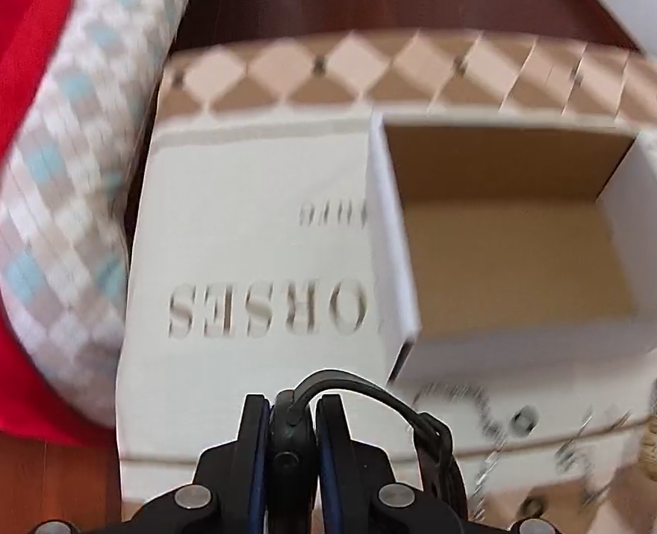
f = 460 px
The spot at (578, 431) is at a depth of 224 mm.
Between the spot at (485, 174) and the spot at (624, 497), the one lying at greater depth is the spot at (485, 174).
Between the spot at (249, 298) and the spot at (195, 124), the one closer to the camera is the spot at (249, 298).
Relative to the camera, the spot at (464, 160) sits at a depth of 273 mm.
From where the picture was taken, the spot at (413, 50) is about 372 mm away.
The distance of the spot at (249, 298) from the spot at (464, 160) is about 157 mm.
